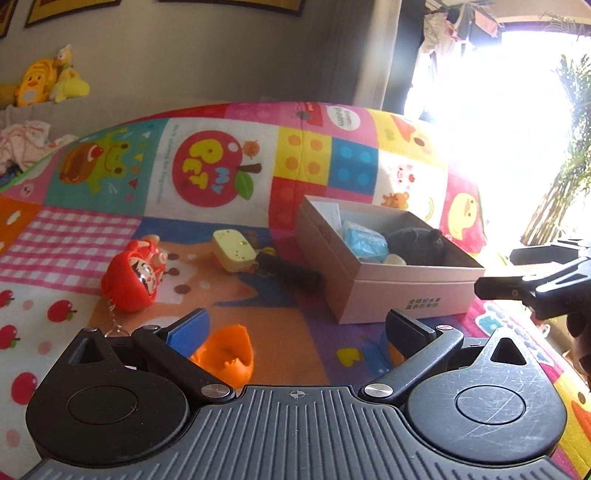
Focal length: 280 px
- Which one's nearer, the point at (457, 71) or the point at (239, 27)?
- The point at (239, 27).
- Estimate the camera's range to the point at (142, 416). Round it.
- Roughly 2 inches.
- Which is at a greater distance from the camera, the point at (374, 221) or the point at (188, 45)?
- The point at (188, 45).
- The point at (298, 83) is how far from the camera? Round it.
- Roughly 45 inches.
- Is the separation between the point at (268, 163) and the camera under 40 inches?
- Yes.
